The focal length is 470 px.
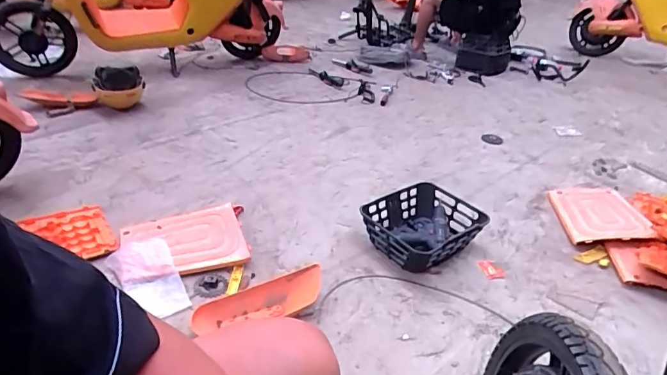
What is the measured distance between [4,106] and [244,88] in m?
1.22

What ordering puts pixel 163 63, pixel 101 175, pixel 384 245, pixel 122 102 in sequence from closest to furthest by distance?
pixel 384 245 → pixel 101 175 → pixel 122 102 → pixel 163 63

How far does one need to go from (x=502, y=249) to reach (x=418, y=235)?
11.89 inches

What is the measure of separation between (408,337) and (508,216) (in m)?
0.75

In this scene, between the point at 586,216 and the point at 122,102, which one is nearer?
the point at 586,216

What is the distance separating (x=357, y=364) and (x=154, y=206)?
2.859ft

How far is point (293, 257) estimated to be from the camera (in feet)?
4.54

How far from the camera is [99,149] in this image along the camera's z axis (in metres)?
1.74

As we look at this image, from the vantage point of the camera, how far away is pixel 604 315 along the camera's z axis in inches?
52.22

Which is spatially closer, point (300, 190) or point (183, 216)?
point (183, 216)

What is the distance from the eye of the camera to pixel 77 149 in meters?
1.76

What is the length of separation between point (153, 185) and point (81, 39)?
4.004 feet

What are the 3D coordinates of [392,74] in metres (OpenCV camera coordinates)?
(0.357, -0.682, 2.837)

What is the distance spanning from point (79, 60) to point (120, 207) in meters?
1.39

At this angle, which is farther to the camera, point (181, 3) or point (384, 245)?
point (181, 3)

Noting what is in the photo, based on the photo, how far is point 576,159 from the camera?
7.213ft

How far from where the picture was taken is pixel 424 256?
1.35 meters

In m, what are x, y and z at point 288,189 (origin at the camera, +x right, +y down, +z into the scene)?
(-0.158, 0.007, 1.637)

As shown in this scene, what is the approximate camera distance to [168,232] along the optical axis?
1342 millimetres

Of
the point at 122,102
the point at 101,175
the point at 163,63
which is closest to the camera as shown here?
the point at 101,175

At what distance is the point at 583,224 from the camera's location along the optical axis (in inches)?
64.77

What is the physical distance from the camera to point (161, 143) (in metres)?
1.88

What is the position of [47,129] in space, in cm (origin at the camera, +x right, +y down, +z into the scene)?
(-115.7, -23.3, 184.5)
